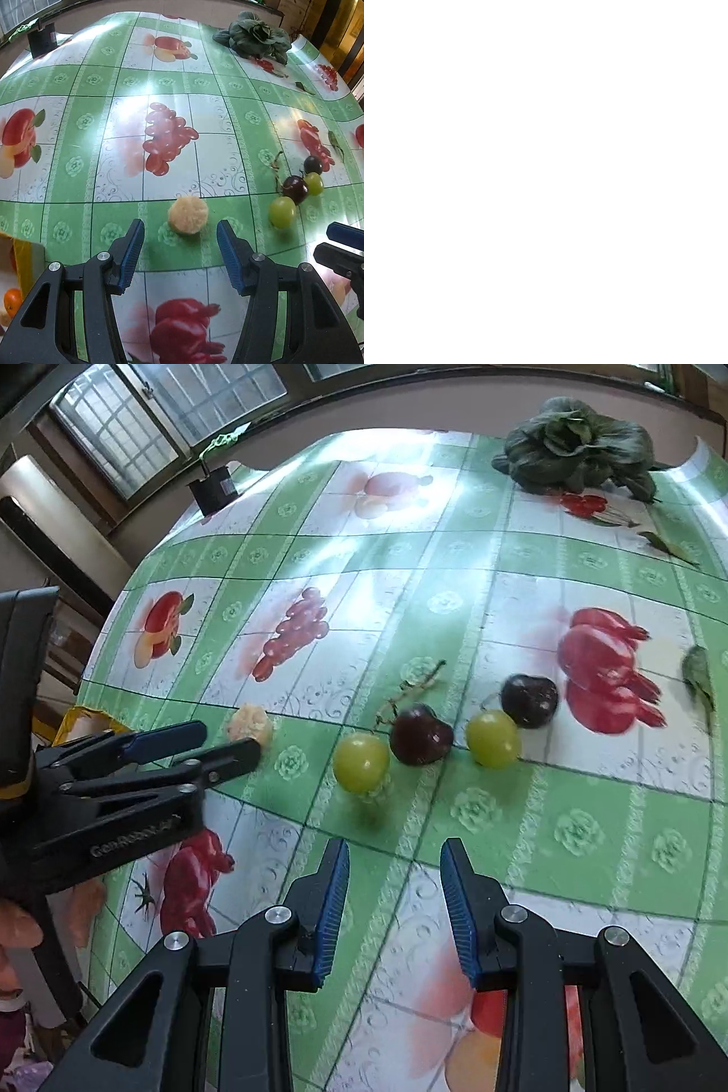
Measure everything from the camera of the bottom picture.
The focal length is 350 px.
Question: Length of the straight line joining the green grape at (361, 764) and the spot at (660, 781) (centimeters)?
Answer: 14.5

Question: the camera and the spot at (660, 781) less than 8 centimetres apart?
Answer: No.

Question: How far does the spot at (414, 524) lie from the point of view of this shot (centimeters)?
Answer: 27.2

